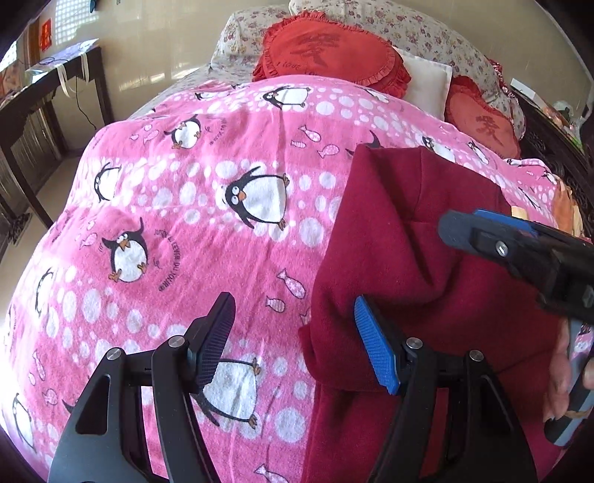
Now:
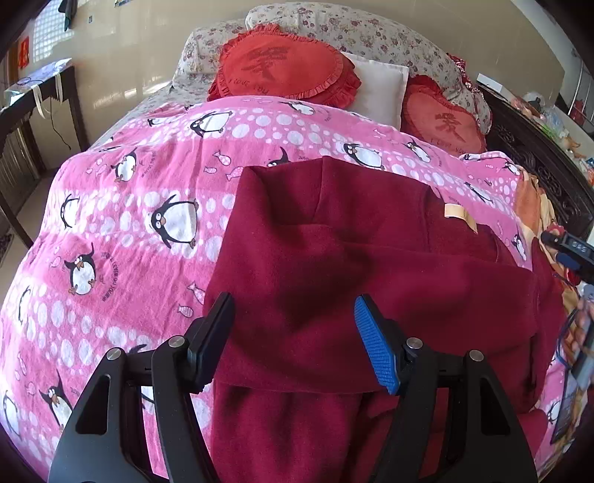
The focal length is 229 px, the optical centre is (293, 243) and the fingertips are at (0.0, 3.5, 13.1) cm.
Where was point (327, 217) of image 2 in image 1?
[429, 208]
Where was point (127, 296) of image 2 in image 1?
[195, 286]
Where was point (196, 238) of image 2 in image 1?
[286, 218]
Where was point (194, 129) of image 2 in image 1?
[269, 101]
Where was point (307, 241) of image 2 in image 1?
[420, 232]
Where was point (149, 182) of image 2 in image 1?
[222, 151]
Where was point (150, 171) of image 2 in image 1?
[221, 138]
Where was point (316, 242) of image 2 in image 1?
[428, 233]
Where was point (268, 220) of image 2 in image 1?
[393, 206]
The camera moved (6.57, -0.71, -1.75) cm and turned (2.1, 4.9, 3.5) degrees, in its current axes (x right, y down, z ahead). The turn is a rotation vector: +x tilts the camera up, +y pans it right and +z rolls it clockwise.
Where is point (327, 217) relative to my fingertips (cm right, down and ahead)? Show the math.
Match in image 1: (429, 208)
Lens distortion: too large to triangulate
Estimated depth ≈ 18.6 cm
Right of the camera = (x - centre x) × depth / focal length = (327 - 293) × 18.6 / 229 = 2.8 cm
Down from the camera = (y - centre y) × depth / focal length = (217 - 243) × 18.6 / 229 = -2.1 cm
Offset = (right, down, depth) - fingertips = (2.8, -2.1, 18.6) - (0.0, 3.5, 13.1) = (2.8, -5.6, 5.5) cm
Would closing now pinch that exact spot? no
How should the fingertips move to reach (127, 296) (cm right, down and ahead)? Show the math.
Match in image 1: (195, 286)
Lens distortion: too large to triangulate
Estimated depth ≈ 15.5 cm
Right of the camera ≈ -14.3 cm
Down from the camera ≈ 4.6 cm
Offset = (right, down, depth) - fingertips = (-14.3, 4.6, 15.5) - (0.0, 3.5, 13.1) = (-14.3, 1.1, 2.4) cm
Would closing now pinch that exact spot? no
